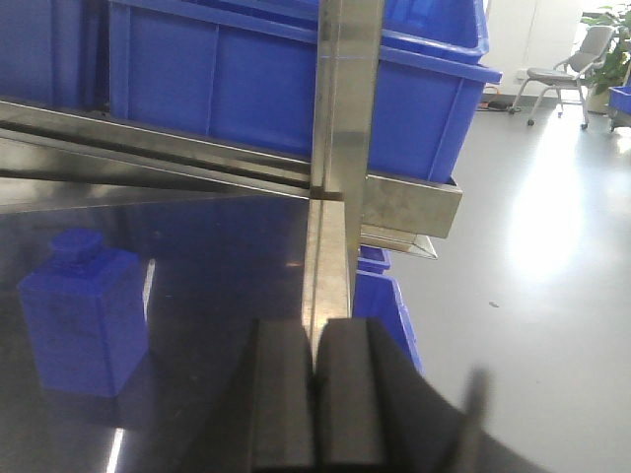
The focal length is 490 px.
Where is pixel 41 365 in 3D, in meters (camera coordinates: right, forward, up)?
(-0.151, 0.269, -0.079)

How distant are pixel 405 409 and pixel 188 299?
30.7 centimetres

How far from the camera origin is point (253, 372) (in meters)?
0.093

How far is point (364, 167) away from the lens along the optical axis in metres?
0.542

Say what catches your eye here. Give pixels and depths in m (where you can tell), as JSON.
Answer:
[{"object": "office chair", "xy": [552, 80]}, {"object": "polished grey floor", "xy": [532, 256], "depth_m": 2.018}]

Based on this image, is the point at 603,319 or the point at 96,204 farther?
the point at 603,319

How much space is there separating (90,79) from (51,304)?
0.466 m

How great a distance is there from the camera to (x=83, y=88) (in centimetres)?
62.0

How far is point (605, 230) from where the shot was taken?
2295 mm

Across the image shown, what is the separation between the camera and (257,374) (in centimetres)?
9.3

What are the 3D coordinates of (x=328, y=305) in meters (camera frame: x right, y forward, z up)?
(0.008, 0.377, -0.066)

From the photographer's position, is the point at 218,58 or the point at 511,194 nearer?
the point at 218,58

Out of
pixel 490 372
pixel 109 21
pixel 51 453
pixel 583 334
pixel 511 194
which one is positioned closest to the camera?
pixel 51 453

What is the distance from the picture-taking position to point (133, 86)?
1.930ft

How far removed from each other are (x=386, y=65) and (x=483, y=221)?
188.8 centimetres

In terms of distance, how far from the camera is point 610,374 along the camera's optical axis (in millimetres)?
1404

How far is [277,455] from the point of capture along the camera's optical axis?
7.5cm

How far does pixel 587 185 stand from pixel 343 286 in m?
2.878
